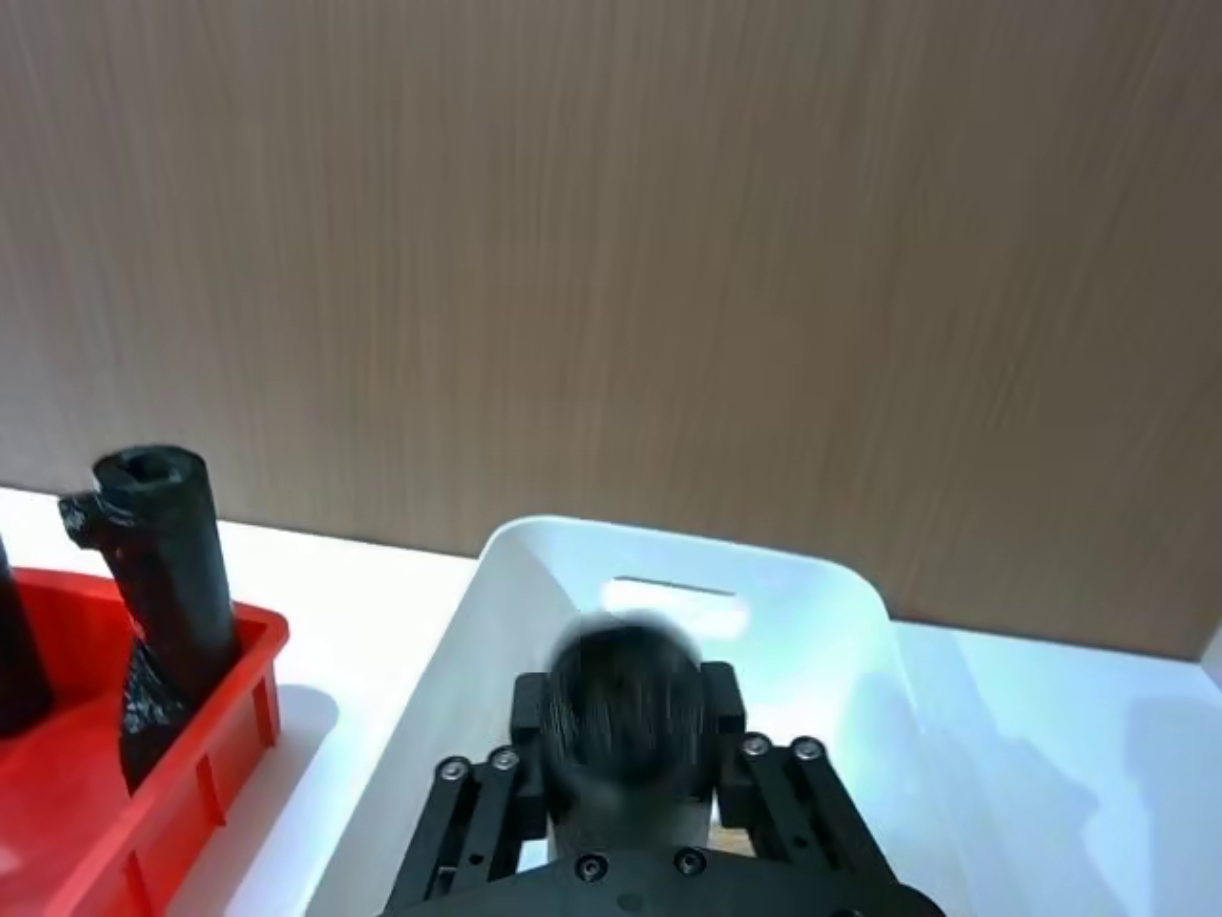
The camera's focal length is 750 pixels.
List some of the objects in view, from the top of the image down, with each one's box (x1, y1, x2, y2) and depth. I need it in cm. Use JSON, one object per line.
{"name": "white plastic bin", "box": [344, 518, 970, 915], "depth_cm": 39.1}
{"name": "red plastic basket", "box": [0, 569, 288, 917], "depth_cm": 32.8}

